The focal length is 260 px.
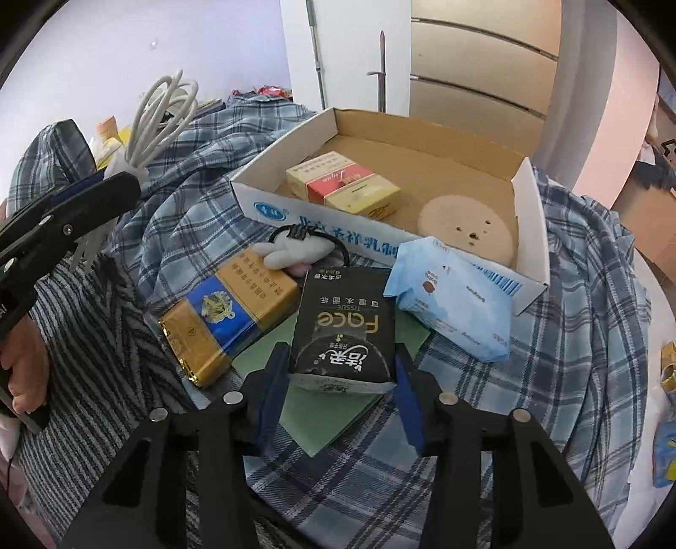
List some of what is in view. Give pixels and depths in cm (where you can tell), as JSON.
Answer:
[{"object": "green sheet", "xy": [325, 418], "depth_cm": 11.4}, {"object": "plaid cloth", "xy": [583, 295]}, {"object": "yellow-red packet", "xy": [342, 188], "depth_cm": 19.4}, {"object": "cardboard box", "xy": [296, 215], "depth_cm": 17.9}, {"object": "black tissue pack", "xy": [344, 321], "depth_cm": 11.7}, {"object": "round beige disc", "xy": [464, 227], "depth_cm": 17.6}]

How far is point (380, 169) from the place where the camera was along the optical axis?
245 millimetres

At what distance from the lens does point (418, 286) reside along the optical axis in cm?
12.1

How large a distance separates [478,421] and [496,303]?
0.283 feet

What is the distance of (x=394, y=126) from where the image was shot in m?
0.26

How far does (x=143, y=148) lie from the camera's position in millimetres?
80

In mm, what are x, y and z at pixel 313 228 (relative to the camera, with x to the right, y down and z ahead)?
(-16, -37, 176)

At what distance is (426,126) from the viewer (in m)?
0.24

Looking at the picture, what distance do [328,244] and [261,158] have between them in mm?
111

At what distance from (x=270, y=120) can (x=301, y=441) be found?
40.7 centimetres

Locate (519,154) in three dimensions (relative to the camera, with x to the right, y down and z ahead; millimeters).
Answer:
(196, -137, 203)

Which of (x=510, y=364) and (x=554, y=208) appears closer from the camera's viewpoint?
(x=510, y=364)

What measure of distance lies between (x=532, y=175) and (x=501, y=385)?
0.19 m

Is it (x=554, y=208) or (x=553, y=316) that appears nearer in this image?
(x=553, y=316)

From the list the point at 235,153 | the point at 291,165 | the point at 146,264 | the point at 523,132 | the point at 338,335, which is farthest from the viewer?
the point at 523,132

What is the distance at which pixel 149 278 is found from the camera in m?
0.18

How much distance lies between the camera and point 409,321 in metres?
0.15

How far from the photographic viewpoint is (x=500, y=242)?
167mm
